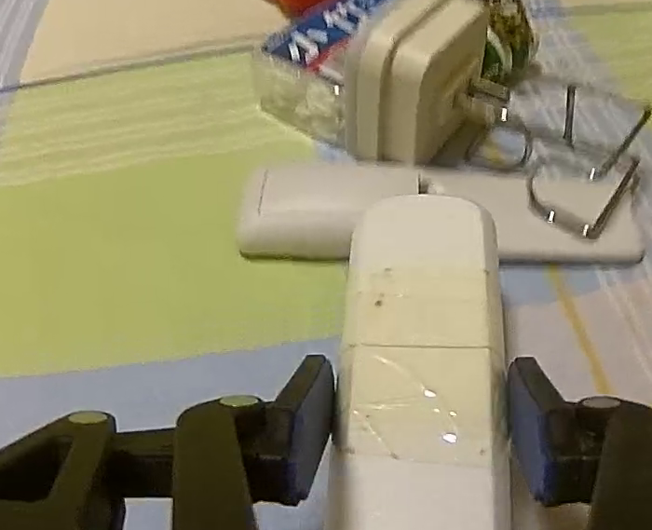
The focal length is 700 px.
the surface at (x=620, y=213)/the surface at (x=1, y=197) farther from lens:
the surface at (x=1, y=197)
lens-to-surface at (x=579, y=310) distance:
8.9 inches
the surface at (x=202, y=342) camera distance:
9.0 inches
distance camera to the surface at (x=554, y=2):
13.6 inches
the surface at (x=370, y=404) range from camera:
5.9 inches
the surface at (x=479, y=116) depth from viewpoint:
10.8 inches
